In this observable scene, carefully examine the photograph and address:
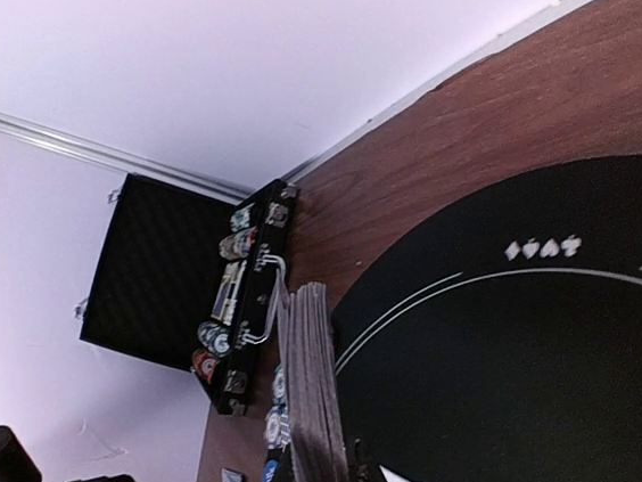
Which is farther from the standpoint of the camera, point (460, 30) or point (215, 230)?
point (215, 230)

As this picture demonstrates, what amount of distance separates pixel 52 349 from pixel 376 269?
1.958ft

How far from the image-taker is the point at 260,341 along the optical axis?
1.362 ft

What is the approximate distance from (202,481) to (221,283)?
331 mm

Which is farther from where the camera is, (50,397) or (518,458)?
(50,397)

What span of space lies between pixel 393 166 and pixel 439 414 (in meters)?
0.192

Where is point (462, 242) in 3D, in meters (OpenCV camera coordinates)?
(0.078, 0.000, 0.205)

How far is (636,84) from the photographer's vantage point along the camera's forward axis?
0.125 m

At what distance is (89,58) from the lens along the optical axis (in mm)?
343

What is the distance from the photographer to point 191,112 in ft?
1.445

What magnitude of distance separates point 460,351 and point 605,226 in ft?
0.306

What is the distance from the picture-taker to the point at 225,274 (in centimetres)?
60.2

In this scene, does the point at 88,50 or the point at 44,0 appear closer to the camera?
the point at 44,0

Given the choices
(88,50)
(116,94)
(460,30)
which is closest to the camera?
(460,30)

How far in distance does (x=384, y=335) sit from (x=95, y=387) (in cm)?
58.2

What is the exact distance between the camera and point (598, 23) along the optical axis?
0.147 metres

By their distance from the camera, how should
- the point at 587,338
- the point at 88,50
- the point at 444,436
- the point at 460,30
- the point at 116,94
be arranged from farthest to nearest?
the point at 116,94, the point at 88,50, the point at 460,30, the point at 444,436, the point at 587,338

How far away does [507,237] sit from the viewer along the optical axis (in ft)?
0.581

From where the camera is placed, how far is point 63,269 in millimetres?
572

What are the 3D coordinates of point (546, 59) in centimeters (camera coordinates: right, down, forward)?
(12.9, -10.4, 17.9)

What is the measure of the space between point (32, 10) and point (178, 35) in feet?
0.548

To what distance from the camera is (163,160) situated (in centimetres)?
61.6

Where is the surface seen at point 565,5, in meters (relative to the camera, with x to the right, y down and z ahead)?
(0.146, -0.143, 0.170)
